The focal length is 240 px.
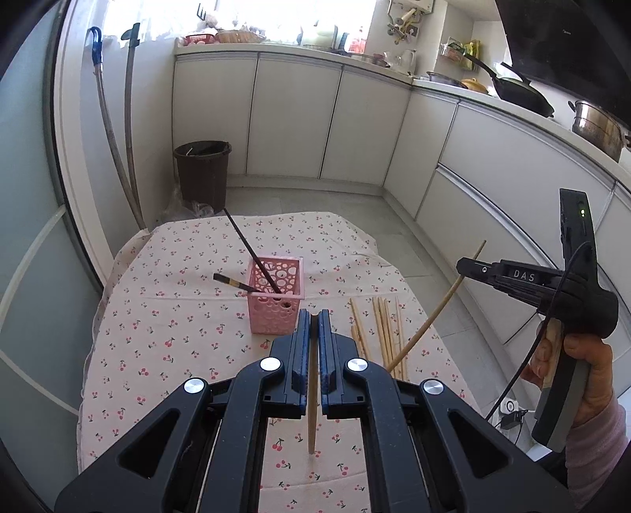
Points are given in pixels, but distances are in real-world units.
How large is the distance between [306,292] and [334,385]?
367mm

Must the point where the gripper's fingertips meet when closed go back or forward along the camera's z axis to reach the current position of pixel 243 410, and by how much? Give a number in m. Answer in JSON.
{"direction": "back", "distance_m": 0.075}

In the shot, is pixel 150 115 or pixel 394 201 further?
pixel 394 201

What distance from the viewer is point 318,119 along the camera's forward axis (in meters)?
1.070

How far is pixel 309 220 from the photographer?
2.014 ft

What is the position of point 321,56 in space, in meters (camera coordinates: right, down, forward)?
(0.027, -0.927, 0.838)

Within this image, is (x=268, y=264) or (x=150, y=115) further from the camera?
(x=150, y=115)

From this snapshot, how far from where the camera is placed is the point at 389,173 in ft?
4.352

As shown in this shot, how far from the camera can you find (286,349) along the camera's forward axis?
91 millimetres

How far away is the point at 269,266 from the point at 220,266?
0.461 ft

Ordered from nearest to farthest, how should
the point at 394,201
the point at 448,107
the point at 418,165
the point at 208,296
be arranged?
the point at 208,296 < the point at 448,107 < the point at 418,165 < the point at 394,201

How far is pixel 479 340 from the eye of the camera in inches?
28.50

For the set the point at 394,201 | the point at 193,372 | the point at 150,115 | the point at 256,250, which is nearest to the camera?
the point at 193,372

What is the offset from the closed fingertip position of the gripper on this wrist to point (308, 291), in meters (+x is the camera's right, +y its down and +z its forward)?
(-0.013, 0.028, 0.310)

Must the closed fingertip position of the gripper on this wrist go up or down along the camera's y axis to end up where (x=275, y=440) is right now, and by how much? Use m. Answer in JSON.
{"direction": "down", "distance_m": 0.194}

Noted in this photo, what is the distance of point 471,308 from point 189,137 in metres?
1.482

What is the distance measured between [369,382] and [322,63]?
124.1 centimetres

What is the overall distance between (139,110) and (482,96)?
123.1cm

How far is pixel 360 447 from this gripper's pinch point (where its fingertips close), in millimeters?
248

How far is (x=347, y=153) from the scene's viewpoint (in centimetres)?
122.7

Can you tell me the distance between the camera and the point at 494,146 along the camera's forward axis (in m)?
0.619

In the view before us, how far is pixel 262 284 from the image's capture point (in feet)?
1.209

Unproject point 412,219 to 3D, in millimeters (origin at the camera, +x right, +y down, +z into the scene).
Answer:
(503, -196, 1185)

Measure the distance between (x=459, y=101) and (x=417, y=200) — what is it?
1.762ft

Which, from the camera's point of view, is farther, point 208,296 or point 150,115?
point 150,115

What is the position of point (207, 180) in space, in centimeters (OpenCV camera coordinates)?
(-44.3, -31.3, 89.4)

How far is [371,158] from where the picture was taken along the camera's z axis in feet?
4.165
